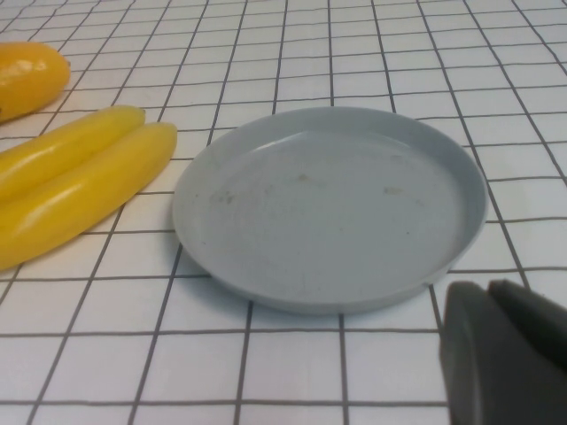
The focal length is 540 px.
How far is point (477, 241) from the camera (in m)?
0.318
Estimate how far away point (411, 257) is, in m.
0.311
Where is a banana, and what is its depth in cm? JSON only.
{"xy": [44, 219], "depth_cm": 32.3}
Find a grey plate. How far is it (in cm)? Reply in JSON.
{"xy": [320, 210], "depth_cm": 34.9}
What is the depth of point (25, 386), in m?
0.274
